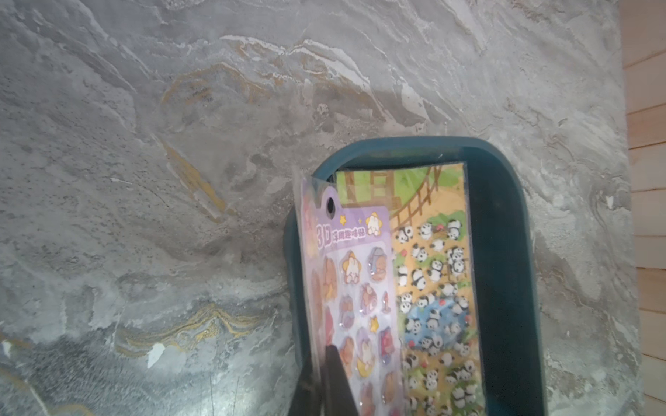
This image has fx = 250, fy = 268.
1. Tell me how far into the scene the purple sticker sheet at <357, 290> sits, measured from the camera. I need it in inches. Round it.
Around 5 in.
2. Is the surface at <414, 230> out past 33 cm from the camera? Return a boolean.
False
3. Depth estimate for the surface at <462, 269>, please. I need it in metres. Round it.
Around 0.17 m.
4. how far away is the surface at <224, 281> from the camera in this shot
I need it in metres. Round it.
Around 0.15 m.
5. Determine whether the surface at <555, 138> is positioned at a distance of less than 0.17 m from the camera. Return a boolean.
False
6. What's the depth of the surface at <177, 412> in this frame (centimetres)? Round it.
Around 13 cm.
